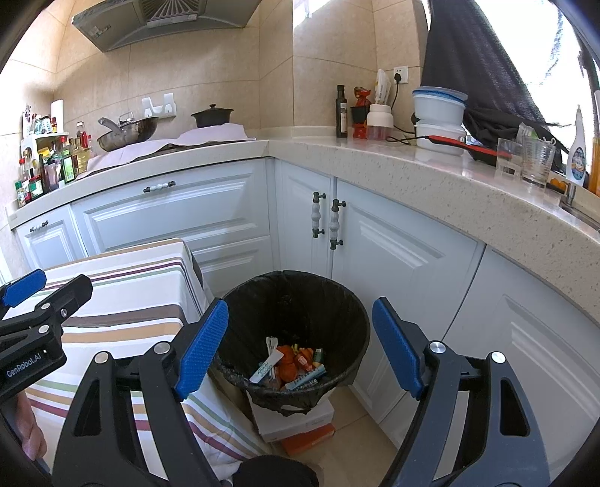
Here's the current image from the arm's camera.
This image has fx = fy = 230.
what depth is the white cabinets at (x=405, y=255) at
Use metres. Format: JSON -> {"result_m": 0.358}
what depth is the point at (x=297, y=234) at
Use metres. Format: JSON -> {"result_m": 0.765}
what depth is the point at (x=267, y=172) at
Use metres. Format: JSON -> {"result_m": 0.827}
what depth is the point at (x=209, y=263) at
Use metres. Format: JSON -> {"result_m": 0.883}
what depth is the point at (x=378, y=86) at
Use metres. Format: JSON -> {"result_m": 0.815}
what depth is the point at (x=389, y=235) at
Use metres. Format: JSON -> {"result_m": 0.387}
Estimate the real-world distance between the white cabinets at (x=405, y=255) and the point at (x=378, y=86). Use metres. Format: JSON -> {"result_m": 0.862}
